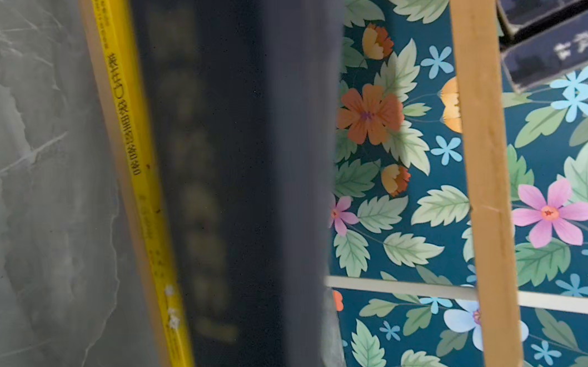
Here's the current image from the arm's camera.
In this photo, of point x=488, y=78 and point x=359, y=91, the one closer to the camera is point x=488, y=78.
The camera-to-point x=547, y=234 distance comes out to 0.43m.
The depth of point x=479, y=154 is 0.11m.
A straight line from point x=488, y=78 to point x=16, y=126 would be 0.20m long.
